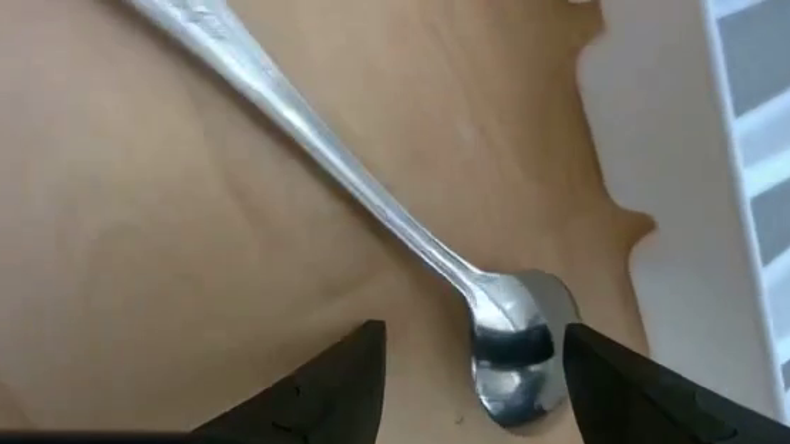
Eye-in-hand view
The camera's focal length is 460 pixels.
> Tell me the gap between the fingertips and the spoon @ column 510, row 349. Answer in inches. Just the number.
0.5
